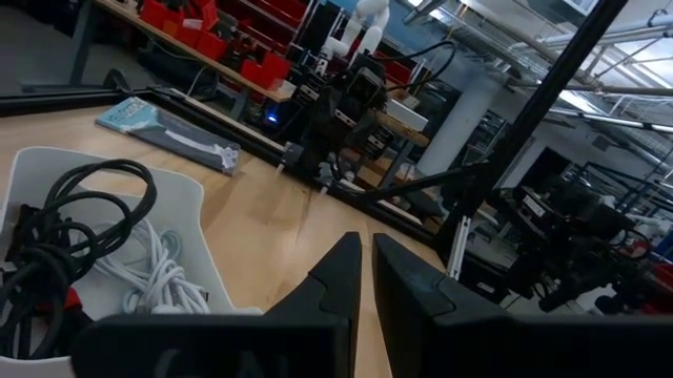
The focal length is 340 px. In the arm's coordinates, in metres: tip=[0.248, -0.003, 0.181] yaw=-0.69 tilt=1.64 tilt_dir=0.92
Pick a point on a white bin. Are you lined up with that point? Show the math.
White bin: pixel (43, 163)
Spot straight below the gripper: below the image
Offset right in the image ~ -0.211 m
Offset up in the image ~ 0.162 m
Image right, in the arm's axes = (cos(yaw), sin(yaw)) = (cos(-0.69), sin(-0.69)) = (0.771, -0.637)
Image up, in the arm's axes = (-sin(yaw), cos(yaw)) = (0.637, 0.771)
Move = offset right * image right + offset up * image up = -0.211 * (0.771, -0.637) + 0.162 * (0.637, 0.771) = (-0.059, 0.259) m
Goal = tip + move = (0.248, -0.003) + (-0.059, 0.259) = (0.189, 0.256) m
Distance to move = sqrt((-0.059)**2 + 0.259**2) = 0.266 m
Lined up (within 0.02 m)? 0.266 >= 0.02, so no
